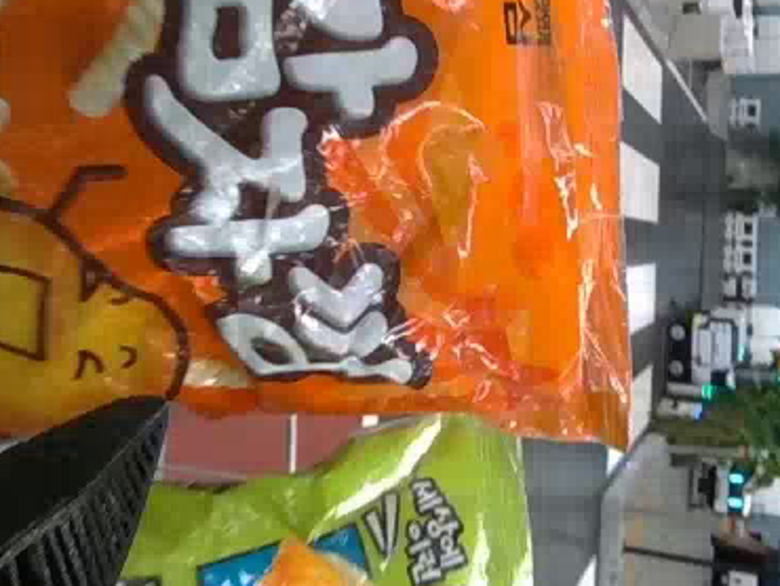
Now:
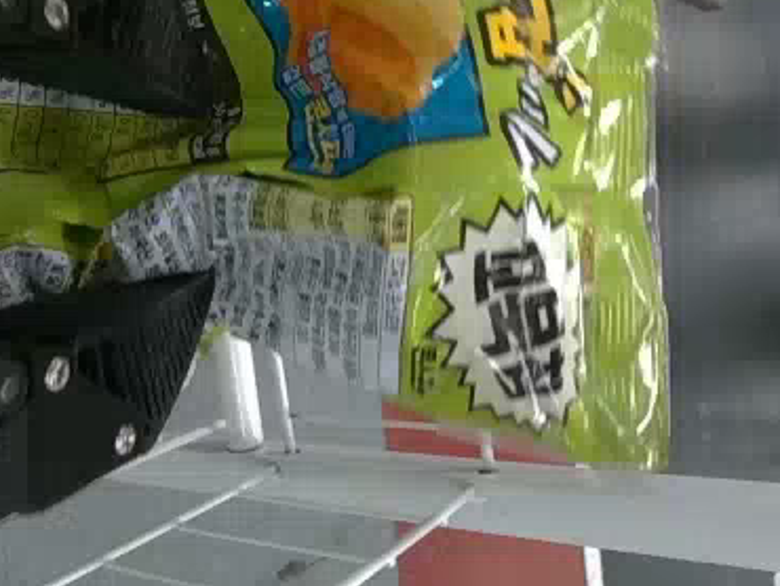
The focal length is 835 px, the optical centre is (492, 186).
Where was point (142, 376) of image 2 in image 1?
on the gripper
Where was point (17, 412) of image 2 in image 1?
on the gripper
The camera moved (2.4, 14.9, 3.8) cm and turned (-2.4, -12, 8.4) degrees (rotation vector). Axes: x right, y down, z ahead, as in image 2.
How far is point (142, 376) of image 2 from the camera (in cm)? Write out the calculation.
Same point in image 1: it moves with the camera, so can't triangulate
Depth by eye ~ 14.5 cm
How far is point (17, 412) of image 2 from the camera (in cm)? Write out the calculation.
Same point in image 1: it moves with the camera, so can't triangulate
Depth by eye ~ 11.9 cm
